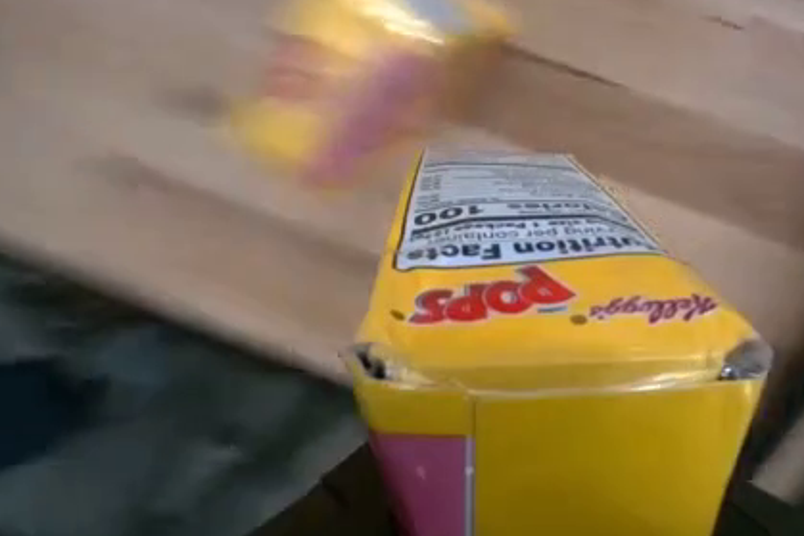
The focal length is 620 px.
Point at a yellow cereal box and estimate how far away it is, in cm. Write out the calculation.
Position in the image: (551, 425)
Edges: (344, 355), (727, 488)
Apparent span = sqrt((727 - 344)^2 + (488 - 355)^2) = 405 px
True span ≈ 3.9 cm
Distance from the camera = focal length * true span / apparent span = 620 * 3.9 / 405 = 6.0 cm
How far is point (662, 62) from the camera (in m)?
0.283
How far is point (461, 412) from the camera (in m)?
0.056
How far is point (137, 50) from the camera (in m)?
0.343
